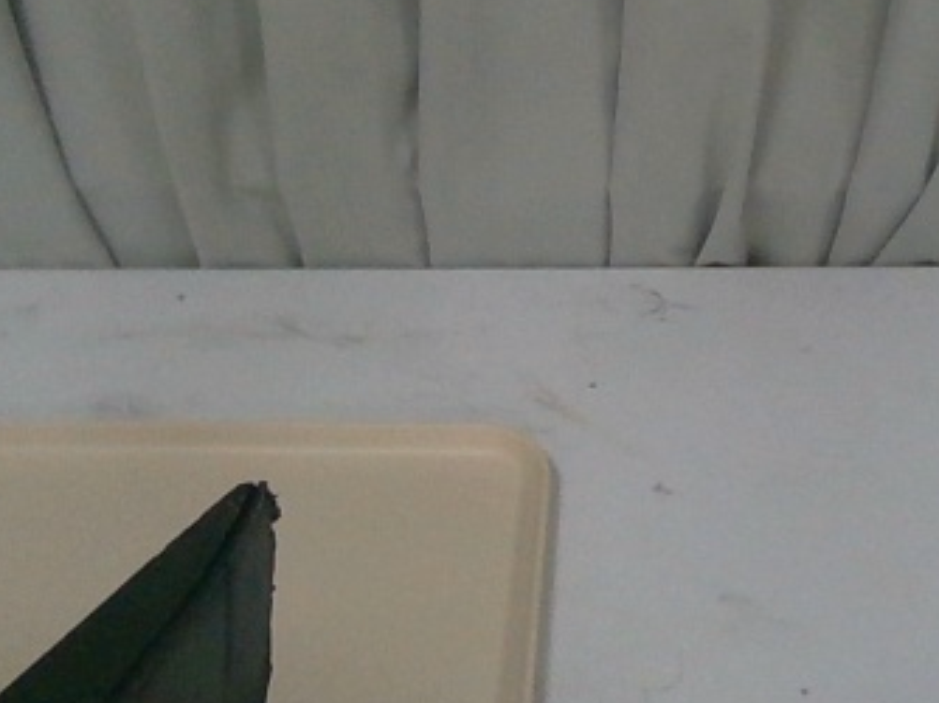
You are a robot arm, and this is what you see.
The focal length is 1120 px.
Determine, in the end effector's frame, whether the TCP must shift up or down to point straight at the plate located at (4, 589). down
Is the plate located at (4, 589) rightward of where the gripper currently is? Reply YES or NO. NO
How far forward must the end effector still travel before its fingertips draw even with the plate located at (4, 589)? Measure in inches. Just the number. 8.7
